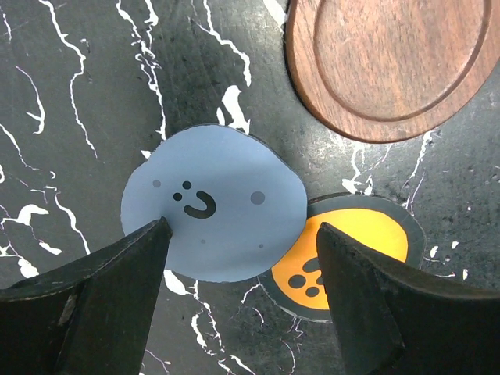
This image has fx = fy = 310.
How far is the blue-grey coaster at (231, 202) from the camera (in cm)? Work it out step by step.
True size ~ 8.1 cm
Edge pixels: (151, 153), (279, 259)
Apparent size = sqrt((279 - 151)**2 + (259 - 153)**2) = 166 px
Distance from the camera = focal length * true size / apparent size = 310 * 8.1 / 166 = 15.1 cm
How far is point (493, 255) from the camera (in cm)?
17.2
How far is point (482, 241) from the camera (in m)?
0.168
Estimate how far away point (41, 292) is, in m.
0.063
